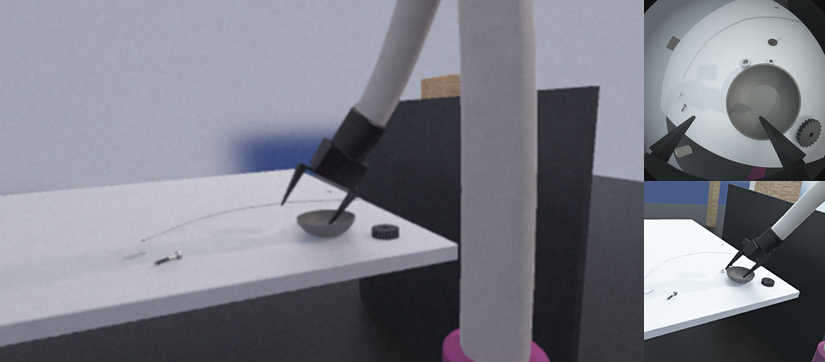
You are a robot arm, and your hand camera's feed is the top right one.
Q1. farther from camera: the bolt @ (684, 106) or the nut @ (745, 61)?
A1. The bolt.

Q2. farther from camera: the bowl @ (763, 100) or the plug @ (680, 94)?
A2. The plug.

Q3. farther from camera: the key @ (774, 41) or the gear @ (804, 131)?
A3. The key.

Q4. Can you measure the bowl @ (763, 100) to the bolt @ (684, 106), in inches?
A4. 10.9 in.

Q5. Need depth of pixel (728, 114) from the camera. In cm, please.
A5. 11.9 cm.

